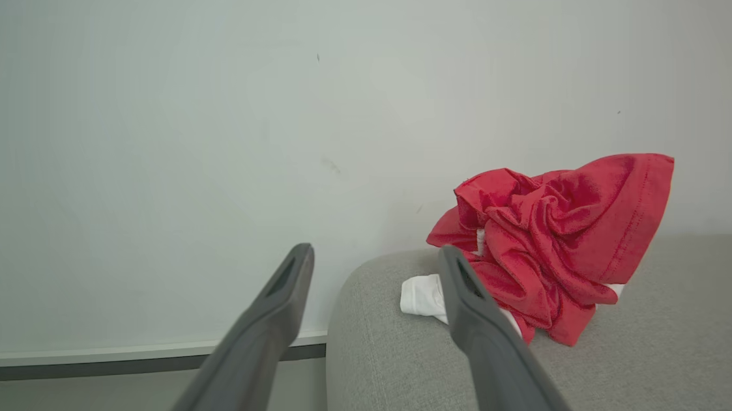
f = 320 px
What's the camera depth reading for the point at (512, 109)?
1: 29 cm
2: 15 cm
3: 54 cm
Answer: 3
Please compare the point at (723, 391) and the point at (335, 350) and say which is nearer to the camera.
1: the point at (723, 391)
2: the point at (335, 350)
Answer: 1
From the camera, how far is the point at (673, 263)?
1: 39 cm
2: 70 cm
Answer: 1
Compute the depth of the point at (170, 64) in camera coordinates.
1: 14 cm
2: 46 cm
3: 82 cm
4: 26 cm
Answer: 2
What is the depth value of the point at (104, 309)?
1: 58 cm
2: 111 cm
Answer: 1
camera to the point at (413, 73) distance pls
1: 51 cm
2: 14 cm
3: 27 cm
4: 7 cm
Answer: 1
